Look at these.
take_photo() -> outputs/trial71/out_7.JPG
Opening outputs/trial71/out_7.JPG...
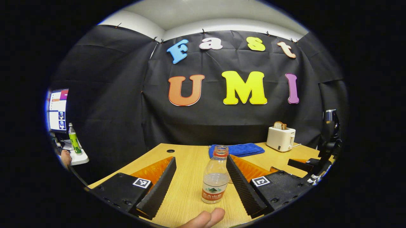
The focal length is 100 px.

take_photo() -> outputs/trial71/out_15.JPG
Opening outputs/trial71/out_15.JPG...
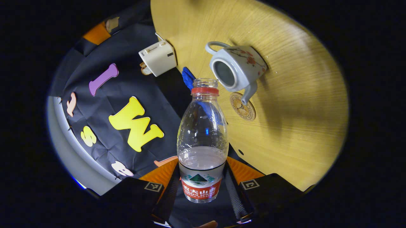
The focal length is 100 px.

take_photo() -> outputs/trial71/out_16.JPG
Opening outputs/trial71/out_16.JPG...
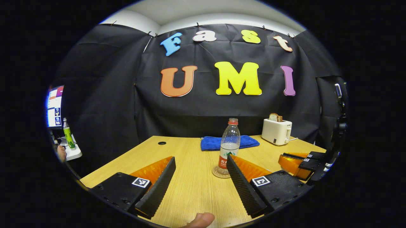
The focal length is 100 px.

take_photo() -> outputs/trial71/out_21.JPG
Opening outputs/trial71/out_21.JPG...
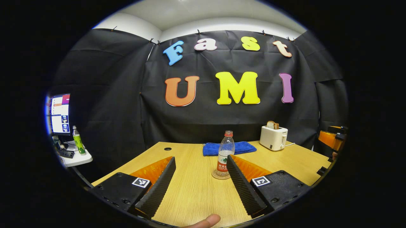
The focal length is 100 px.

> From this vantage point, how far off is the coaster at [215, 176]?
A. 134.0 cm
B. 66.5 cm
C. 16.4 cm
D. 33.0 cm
D
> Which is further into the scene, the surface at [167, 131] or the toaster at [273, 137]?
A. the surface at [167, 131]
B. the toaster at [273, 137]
A
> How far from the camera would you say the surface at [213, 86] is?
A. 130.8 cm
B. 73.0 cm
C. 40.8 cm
B
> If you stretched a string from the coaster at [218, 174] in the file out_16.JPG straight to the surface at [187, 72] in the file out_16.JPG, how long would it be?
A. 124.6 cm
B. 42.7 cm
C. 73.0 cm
C
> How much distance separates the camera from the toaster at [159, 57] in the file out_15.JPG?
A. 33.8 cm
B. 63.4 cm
A
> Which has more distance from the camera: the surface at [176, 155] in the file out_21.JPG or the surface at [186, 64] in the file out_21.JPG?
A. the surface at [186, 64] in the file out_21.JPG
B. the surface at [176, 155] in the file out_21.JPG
A
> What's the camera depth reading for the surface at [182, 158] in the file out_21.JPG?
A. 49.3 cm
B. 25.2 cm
A
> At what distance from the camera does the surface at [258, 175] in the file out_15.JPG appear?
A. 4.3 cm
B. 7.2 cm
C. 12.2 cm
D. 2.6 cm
B
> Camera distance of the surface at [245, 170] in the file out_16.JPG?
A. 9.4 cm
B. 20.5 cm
A
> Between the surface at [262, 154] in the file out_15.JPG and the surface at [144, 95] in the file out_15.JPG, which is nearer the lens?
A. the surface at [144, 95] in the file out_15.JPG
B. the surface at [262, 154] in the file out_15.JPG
B
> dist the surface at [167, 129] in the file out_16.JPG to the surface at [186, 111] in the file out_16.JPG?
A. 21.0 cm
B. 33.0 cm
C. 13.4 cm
A
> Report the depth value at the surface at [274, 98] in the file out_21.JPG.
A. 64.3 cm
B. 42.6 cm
A
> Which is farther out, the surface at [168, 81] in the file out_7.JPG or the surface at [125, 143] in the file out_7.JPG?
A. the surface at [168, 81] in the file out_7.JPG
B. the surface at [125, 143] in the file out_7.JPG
A
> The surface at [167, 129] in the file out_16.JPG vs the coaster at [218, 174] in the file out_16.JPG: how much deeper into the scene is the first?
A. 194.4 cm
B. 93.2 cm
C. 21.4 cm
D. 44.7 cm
D
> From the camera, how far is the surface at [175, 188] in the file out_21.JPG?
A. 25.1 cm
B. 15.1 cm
A
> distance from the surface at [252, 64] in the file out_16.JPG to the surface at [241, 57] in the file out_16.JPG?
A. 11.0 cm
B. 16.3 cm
A
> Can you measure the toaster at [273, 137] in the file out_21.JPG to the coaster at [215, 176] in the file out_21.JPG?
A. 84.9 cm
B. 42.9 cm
B
